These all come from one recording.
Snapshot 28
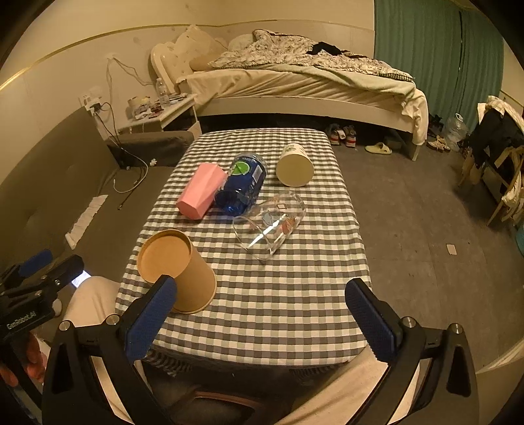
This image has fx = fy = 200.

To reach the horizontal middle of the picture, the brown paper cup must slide right.
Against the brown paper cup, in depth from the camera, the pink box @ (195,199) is farther.
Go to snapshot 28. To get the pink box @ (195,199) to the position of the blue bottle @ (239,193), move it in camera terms 0.08 m right, 0.01 m up and 0.02 m back.
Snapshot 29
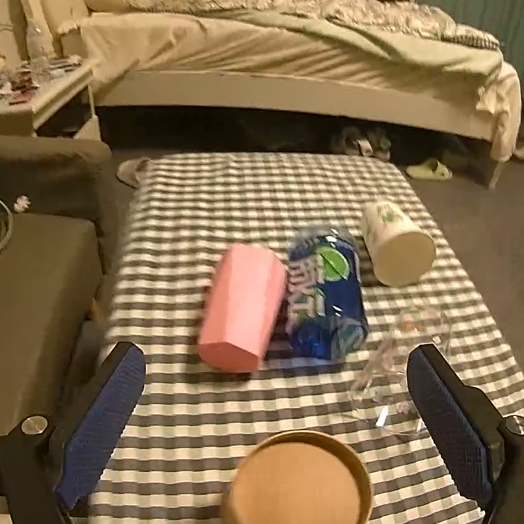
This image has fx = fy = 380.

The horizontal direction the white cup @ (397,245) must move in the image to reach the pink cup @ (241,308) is left.
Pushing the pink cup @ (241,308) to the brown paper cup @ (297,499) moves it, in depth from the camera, closer
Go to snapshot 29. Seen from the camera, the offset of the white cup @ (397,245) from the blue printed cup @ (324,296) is 0.08 m right, 0.04 m up and 0.08 m forward.
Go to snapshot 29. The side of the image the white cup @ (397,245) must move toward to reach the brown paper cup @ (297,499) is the left.
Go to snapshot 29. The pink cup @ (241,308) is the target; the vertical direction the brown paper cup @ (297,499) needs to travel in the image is up.
